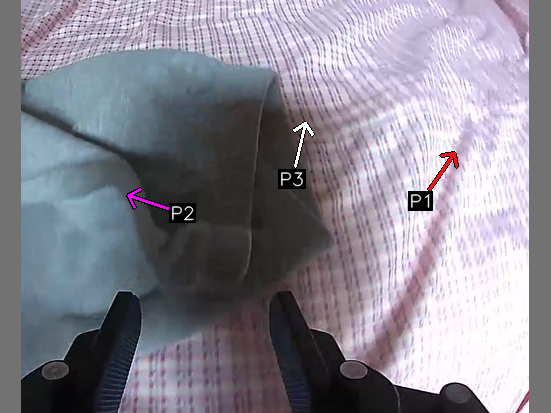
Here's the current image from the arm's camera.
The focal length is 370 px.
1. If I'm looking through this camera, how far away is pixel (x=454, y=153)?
22.6 cm.
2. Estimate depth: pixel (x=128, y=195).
16.3 cm.
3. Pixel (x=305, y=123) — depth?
22.1 cm.
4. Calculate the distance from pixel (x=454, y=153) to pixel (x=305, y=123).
10.6 cm.
